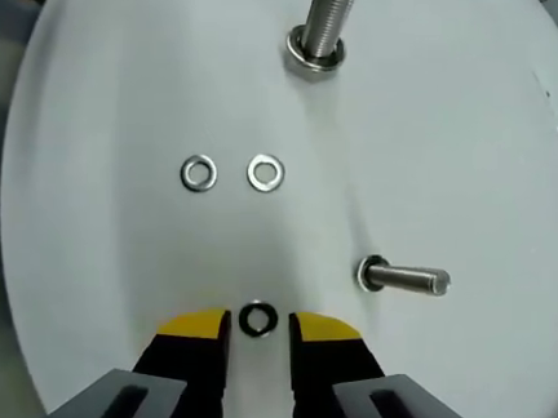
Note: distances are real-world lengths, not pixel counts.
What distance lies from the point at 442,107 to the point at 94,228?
0.773ft

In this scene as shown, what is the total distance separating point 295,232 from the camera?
136mm

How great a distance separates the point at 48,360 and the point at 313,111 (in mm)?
225

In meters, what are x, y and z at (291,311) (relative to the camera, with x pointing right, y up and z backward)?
(0.007, -0.051, -0.130)

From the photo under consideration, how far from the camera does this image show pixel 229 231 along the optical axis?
132 millimetres

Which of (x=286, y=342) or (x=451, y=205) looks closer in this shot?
(x=286, y=342)

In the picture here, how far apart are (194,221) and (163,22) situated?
142mm

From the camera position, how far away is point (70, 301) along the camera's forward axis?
0.375 feet

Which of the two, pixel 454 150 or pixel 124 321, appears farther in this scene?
pixel 454 150

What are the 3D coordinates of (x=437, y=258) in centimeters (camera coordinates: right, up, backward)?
(9.6, -3.1, -14.5)

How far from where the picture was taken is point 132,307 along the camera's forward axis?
4.71 inches

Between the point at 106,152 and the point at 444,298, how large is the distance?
21.8cm

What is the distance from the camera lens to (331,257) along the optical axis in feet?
0.45

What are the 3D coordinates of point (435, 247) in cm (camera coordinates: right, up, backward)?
(9.5, -2.4, -14.6)

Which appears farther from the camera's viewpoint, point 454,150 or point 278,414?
point 454,150

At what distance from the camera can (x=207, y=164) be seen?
13.5 centimetres

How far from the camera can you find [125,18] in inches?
5.65

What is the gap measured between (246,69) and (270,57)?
18mm

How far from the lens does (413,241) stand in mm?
144

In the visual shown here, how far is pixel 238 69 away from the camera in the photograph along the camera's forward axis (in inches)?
5.75

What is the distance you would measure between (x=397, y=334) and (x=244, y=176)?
0.405 feet
